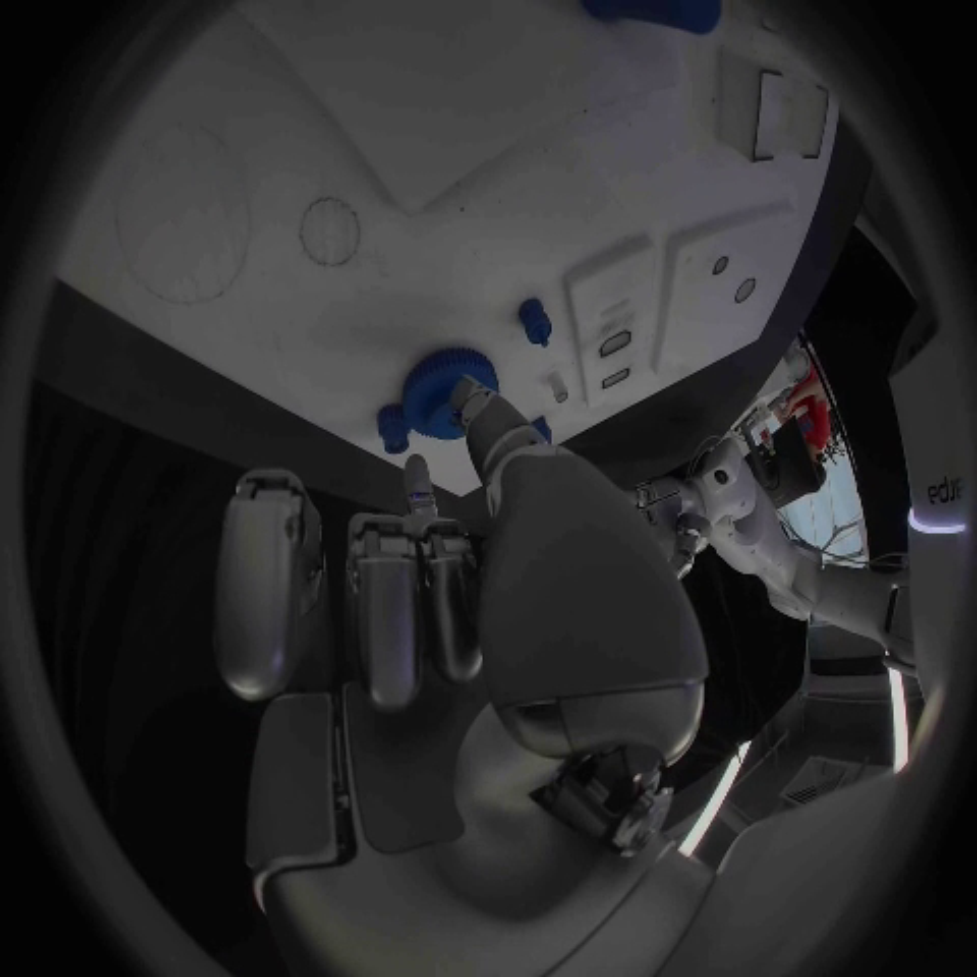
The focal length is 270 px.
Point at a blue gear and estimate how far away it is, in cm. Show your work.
Pixel: (428, 387)
Edge pixels: (415, 430), (475, 353)
Size in pixels = sqrt((475 - 415)**2 + (430 - 353)**2) = 98 px
Actual size ~ 5.2 cm
Distance = focal length * actual size / size in pixels = 270 * 5.2 / 98 = 14.3 cm
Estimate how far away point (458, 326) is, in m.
0.131
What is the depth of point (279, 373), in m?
0.113
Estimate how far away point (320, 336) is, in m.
0.108
